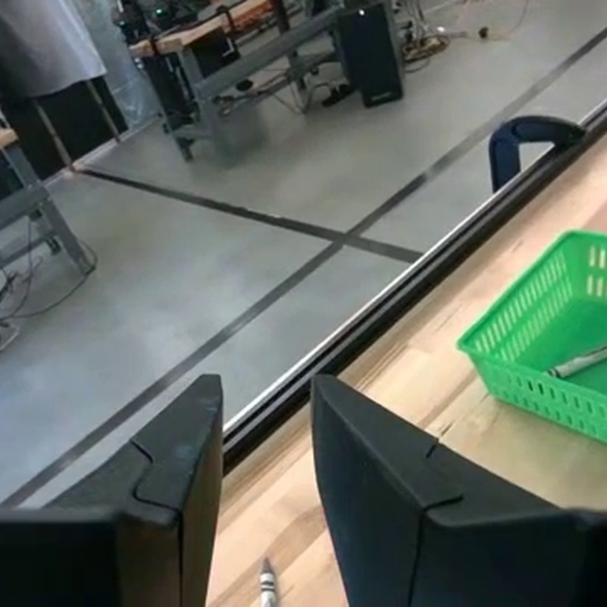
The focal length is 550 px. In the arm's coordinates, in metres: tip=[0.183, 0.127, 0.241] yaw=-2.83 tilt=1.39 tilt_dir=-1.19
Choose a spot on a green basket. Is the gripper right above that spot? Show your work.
Green basket: at (606, 339)
Spot straight below the gripper: below the image
Gap right in the image ≈ 0.196 m
Gap up in the image ≈ 0.243 m
Image right, in the arm's axes = (cos(yaw), sin(yaw)) = (cos(-2.83), sin(-2.83)) = (-0.952, -0.307)
Image up, in the arm's axes = (-sin(yaw), cos(yaw)) = (0.307, -0.952)
Move = gap right · image right + gap up · image up = 0.196 · (-0.952, -0.307) + 0.243 · (0.307, -0.952) = (-0.112, -0.292) m
Goal = tip + move = (0.183, 0.127) + (-0.112, -0.292) = (0.071, -0.165) m
Distance to move = √((-0.112)² + (-0.292)²) = 0.313 m
Lined up (within 0.02 m)? 0.313 ≥ 0.02, so no
